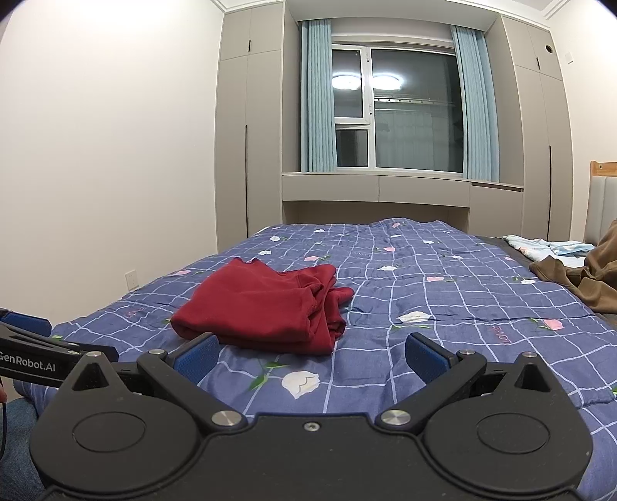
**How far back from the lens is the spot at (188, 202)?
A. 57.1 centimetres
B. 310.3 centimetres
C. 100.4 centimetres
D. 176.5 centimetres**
D

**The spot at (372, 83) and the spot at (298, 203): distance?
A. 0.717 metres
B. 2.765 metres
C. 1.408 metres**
C

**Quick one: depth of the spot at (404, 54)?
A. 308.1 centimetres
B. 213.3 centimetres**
B

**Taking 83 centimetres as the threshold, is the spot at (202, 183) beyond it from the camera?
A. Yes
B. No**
A

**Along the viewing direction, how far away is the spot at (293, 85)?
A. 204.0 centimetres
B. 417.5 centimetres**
A

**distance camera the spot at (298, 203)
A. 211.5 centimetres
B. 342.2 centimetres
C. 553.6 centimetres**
A

